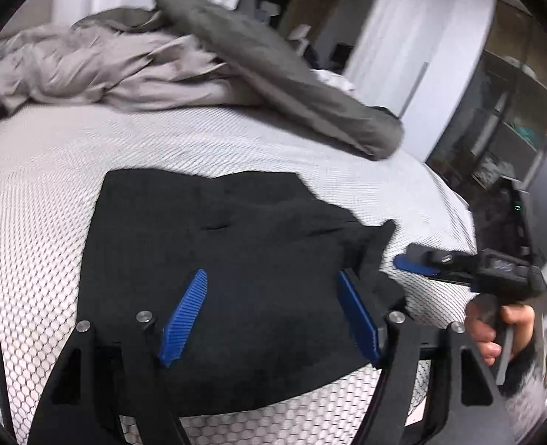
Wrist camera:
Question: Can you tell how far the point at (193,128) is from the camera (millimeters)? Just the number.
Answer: 485

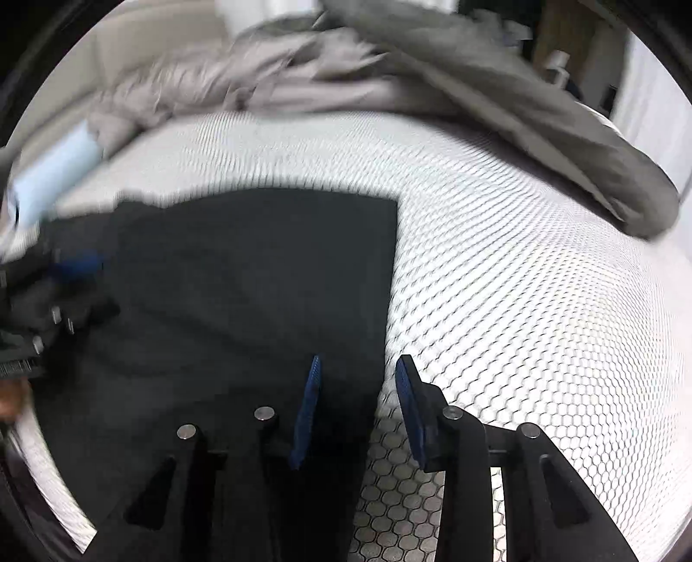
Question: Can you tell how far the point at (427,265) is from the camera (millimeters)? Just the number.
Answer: 182

